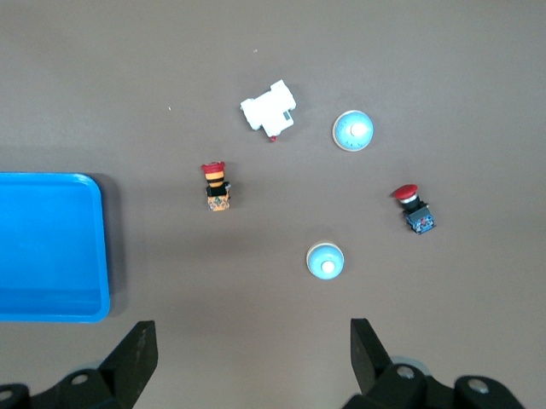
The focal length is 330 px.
> Is point x=239, y=79 nearer than 1000 mm to the camera or not? (Y/N)
Y
> Where along the depth axis is point x=195, y=192, counting from the camera? A rough figure will do.
561 mm
> Which is further off, point x=392, y=346 or point x=369, y=124?
Point x=392, y=346
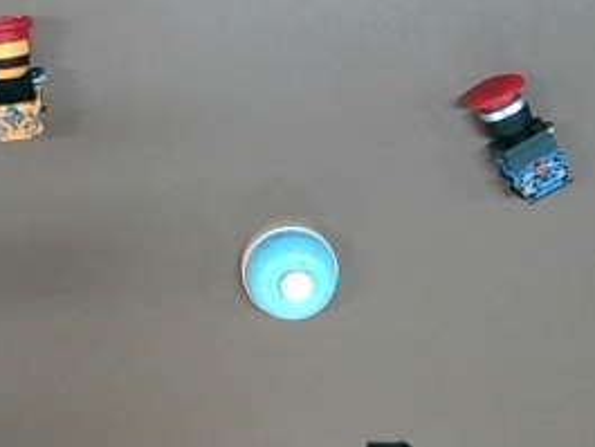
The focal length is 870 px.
> Is point x=468, y=439 nearer than 1500 mm to the camera or not? (Y/N)
Y
> Where along the depth axis is point x=50, y=165, counting from the camera? A rough figure will do.
562 mm
